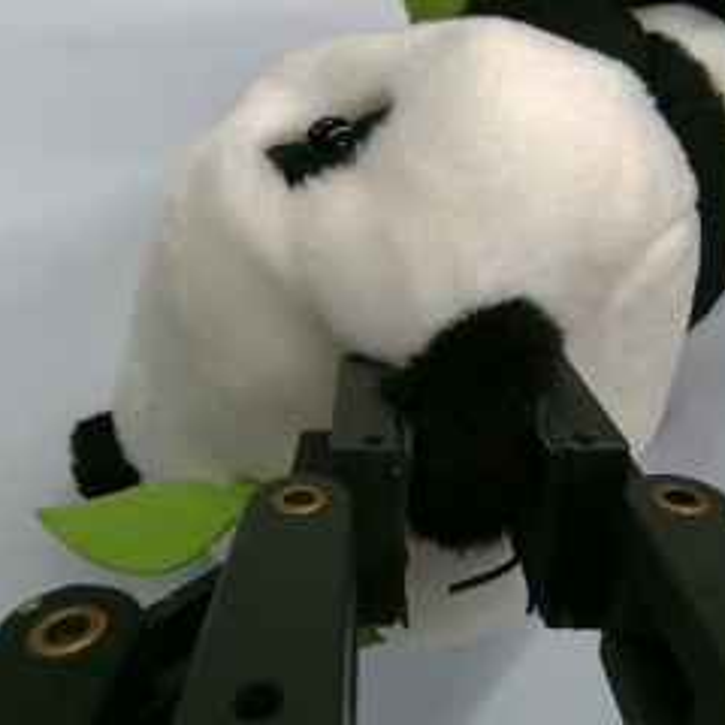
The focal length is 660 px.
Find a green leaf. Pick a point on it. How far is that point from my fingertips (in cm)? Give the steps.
Where the fingertips would meet: pixel (448, 406), depth ≈ 11.4 cm
Green leaf: pixel (149, 524), depth ≈ 12.9 cm
Forward = object depth − fingertip depth = 12.9 − 11.4 = 1.5 cm
Right of the fingertips ≈ -5.8 cm
Down from the fingertips ≈ 2.4 cm
Total distance = √(forward² + right² + down²) = √(1.5² + (-5.8)² + 2.4²) = 6.5 cm
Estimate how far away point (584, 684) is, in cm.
19.2
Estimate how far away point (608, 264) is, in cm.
9.8
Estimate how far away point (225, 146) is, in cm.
10.4
